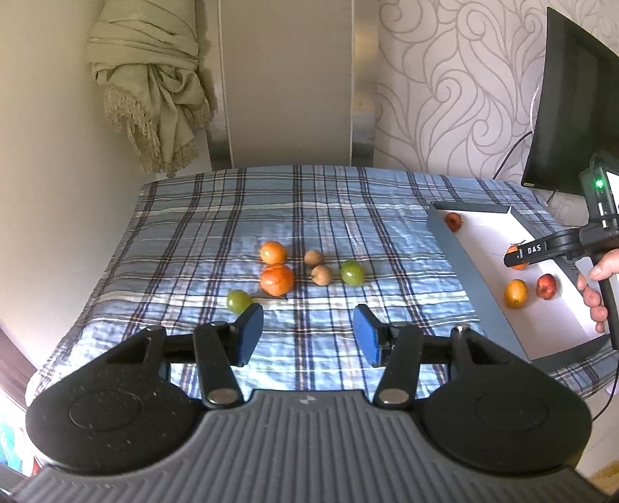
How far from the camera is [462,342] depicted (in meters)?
0.081

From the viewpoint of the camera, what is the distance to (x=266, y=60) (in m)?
0.534

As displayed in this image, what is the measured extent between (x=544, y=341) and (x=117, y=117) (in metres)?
0.734

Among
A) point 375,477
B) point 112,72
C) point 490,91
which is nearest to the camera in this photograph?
point 375,477

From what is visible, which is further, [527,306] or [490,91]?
[490,91]

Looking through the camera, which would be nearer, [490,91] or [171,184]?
[171,184]

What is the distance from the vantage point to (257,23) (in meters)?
0.480

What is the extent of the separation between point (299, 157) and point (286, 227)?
284mm

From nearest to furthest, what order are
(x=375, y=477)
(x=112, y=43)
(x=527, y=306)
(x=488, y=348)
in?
(x=375, y=477)
(x=488, y=348)
(x=527, y=306)
(x=112, y=43)

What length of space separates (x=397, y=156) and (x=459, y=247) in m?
0.447

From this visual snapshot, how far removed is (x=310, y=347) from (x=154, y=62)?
54.9cm

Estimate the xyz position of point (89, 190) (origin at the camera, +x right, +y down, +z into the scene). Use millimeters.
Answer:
(-413, -99, 423)

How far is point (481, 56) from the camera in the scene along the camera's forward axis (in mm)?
527

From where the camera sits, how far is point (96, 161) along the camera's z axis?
1.419ft

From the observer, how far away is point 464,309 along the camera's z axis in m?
0.302

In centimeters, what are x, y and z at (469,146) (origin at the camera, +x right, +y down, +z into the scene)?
(44.5, -26.9, 68.1)

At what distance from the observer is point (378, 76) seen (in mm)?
591

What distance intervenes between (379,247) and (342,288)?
9.8 centimetres

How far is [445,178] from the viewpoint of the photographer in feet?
1.905

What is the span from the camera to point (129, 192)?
532 millimetres

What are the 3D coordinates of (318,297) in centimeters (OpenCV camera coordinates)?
(1.1, 6.2, 32.9)

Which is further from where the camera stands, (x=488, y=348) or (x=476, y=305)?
(x=476, y=305)

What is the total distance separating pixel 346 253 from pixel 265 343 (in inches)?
6.93
